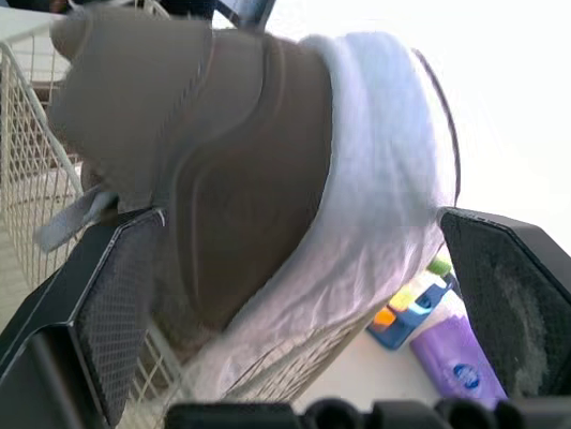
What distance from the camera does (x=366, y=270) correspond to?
0.115m

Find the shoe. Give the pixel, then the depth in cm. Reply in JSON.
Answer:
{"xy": [240, 166], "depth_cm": 10.0}

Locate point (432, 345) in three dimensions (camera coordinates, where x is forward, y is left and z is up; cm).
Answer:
(43.5, -15.1, -13.4)

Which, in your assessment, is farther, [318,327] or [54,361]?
[318,327]

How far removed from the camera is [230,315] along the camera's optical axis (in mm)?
111

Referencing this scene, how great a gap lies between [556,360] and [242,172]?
0.071m

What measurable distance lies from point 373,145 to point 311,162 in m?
0.016

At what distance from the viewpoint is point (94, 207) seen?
0.117 metres

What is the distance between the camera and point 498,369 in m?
0.080

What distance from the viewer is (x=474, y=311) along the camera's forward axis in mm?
90

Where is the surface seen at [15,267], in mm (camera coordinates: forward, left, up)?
(343, 227, -44)

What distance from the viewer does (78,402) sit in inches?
2.56

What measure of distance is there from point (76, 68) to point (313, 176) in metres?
0.064

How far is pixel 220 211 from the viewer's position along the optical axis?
0.101m

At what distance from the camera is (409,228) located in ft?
0.359

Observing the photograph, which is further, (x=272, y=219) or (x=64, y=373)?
(x=272, y=219)
